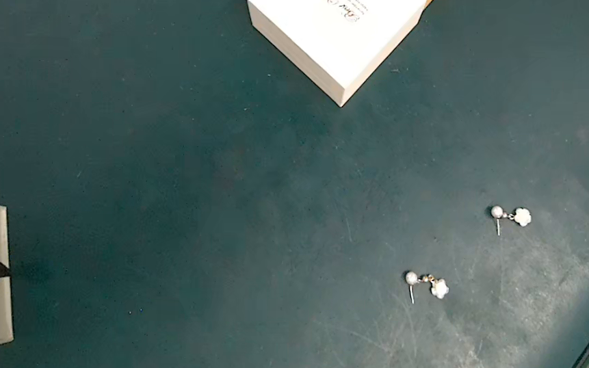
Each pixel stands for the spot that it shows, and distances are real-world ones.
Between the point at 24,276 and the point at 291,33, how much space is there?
22.1cm

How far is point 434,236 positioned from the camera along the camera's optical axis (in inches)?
12.44

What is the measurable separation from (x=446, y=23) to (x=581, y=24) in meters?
0.116

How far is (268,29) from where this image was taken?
331 millimetres

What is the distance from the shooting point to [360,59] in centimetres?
30.6

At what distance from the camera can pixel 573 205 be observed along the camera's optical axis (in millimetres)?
314

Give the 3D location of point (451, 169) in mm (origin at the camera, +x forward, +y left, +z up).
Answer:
(324, -116, 11)

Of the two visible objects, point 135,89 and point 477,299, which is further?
point 135,89

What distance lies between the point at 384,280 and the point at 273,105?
0.140 metres

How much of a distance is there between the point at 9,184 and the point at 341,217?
0.218m

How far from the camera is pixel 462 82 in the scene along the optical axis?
336 mm

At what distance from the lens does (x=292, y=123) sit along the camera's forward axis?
0.336 m

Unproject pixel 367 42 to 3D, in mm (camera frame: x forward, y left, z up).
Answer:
(308, -51, 92)

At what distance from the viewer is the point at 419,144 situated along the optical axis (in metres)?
0.328

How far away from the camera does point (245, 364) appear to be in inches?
12.12

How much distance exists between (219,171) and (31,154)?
0.123 metres

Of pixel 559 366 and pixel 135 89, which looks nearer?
pixel 559 366

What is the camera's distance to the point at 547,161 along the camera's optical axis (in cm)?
32.1

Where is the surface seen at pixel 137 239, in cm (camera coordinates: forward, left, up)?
(32.6, 9.8, -3.2)

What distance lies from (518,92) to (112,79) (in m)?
0.300
